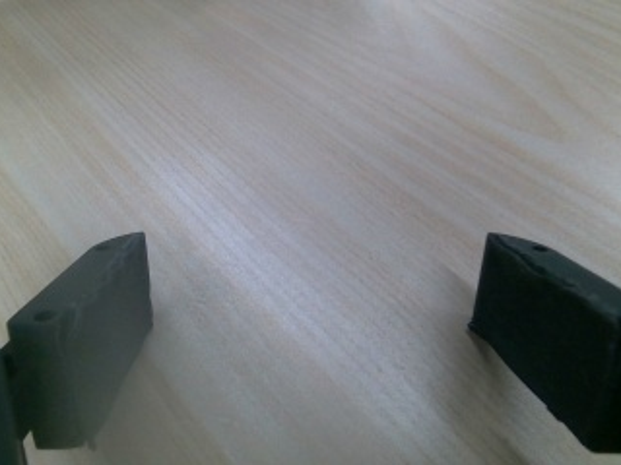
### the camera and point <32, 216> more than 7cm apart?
Yes

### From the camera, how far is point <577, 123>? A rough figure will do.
20cm

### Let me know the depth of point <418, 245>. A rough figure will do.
15cm

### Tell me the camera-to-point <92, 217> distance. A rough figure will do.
15cm

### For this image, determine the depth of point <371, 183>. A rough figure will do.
16cm

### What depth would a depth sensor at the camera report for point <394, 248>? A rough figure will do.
15cm

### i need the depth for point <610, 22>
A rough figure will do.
25cm

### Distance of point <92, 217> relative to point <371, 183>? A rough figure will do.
11cm

